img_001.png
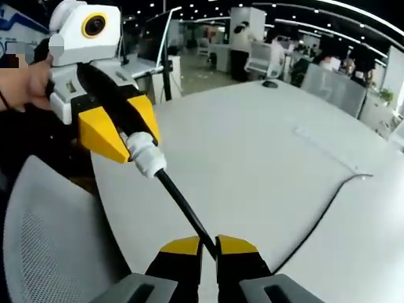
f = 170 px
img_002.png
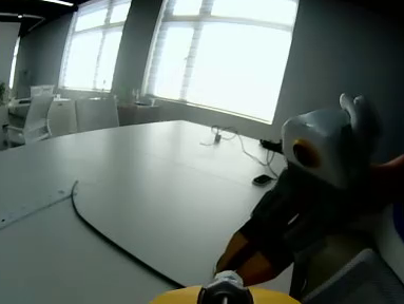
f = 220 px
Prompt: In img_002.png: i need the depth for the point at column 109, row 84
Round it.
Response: about 334 centimeters

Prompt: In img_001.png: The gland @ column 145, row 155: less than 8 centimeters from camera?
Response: nope

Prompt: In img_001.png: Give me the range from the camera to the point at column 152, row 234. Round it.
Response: about 25 centimeters

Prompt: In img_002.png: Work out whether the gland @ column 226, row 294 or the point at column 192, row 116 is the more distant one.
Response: the point at column 192, row 116

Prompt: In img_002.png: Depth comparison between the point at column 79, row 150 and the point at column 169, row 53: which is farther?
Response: the point at column 169, row 53

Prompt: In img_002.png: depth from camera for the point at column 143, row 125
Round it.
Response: about 164 centimeters

